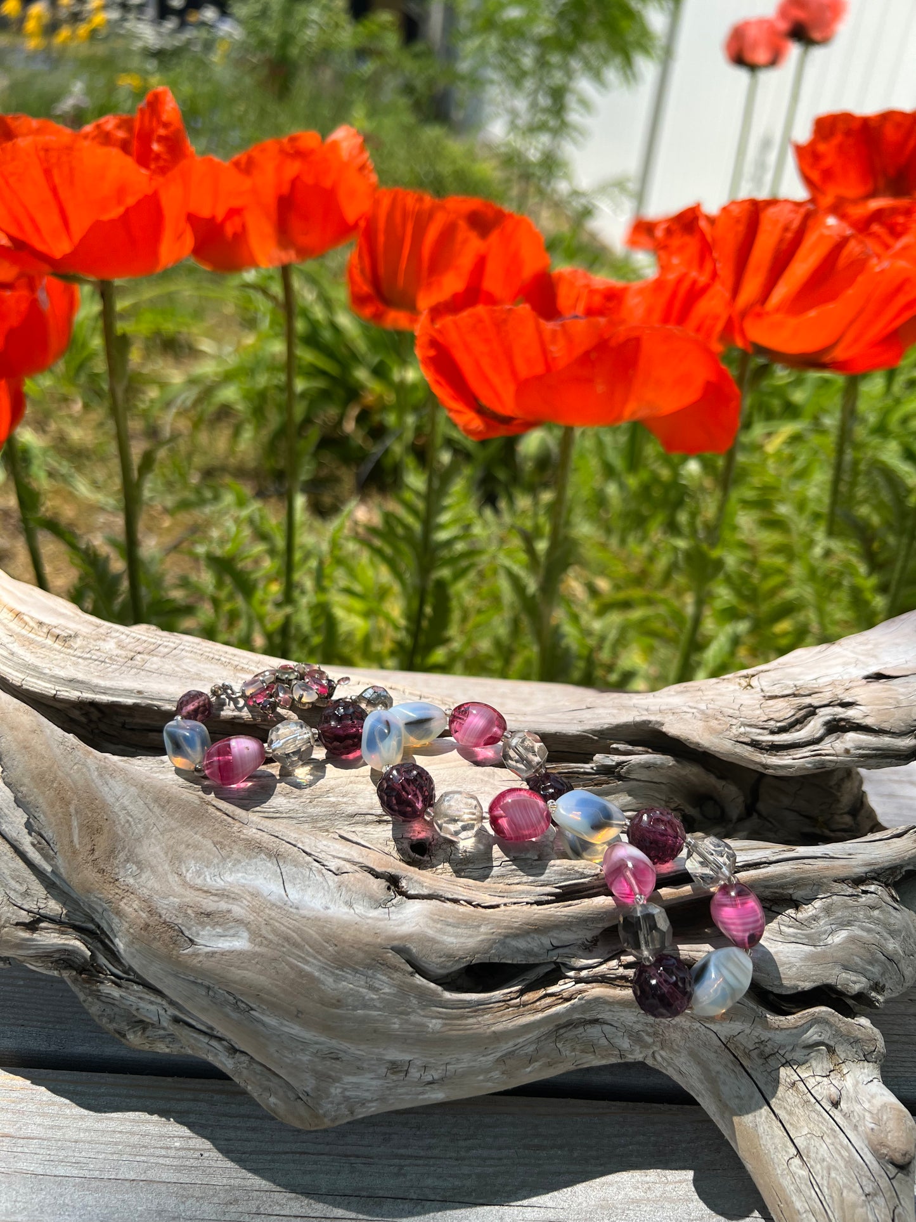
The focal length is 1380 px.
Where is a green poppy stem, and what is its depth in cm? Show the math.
Location: (291, 461)
Endpoints: (287, 263), (287, 655)
Size in the image = 655 - 263 = 392 px
Actual size ~ 16.0 cm
Depth = focal length * actual size / size in the image = 1380 * 16.0 / 392 = 56.3 cm
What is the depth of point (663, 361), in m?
0.42
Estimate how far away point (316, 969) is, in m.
0.36
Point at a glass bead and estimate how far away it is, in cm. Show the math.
Location: (587, 817)
Endpoints: (553, 804), (623, 827)
Size in the image = sqrt((623 - 553)**2 + (827 - 804)**2) = 74 px
Actual size ~ 2.1 cm
Depth = focal length * actual size / size in the image = 1380 * 2.1 / 74 = 39.2 cm
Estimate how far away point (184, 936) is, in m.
0.36
